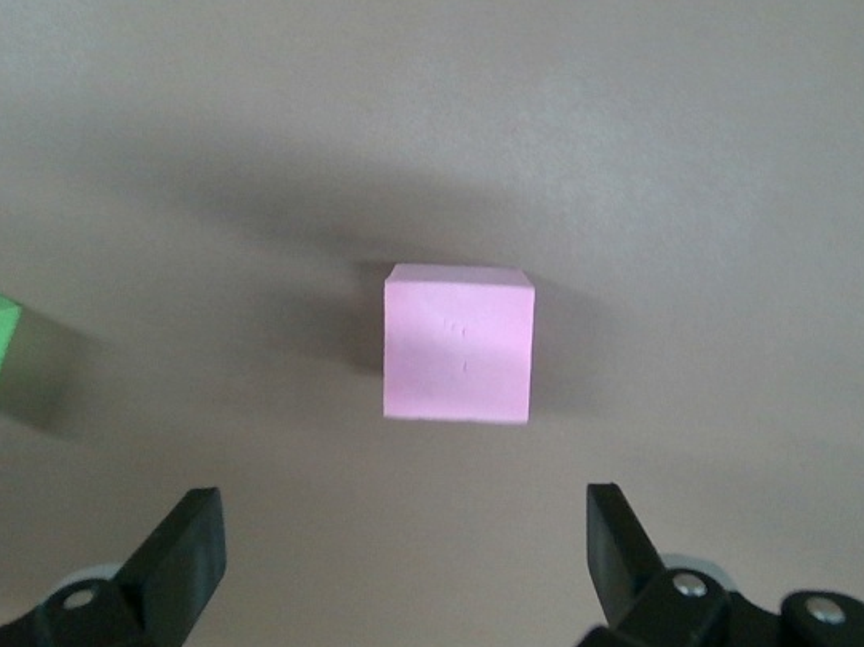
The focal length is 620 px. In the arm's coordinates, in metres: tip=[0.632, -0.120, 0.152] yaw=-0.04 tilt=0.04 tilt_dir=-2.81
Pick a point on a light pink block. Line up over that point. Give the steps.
Light pink block: pixel (459, 342)
Spot straight below the gripper: (428, 377)
Offset right in the image ≈ 0.013 m
Offset up in the image ≈ 0.016 m
Image right, in the arm's axes = (cos(yaw), sin(yaw)) = (cos(-0.04), sin(-0.04)) = (0.999, -0.040)
Image up, in the arm's axes = (-sin(yaw), cos(yaw)) = (0.040, 0.999)
Move = offset right × image right + offset up × image up = 0.013 × (0.999, -0.040) + 0.016 × (0.040, 0.999) = (0.014, 0.015) m
Goal = tip + move = (0.632, -0.120) + (0.014, 0.015) = (0.646, -0.105) m
Length of the move = √(0.014² + 0.015²) = 0.021 m
Lined up already (within 0.02 m)? 0.021 ≥ 0.02, so no
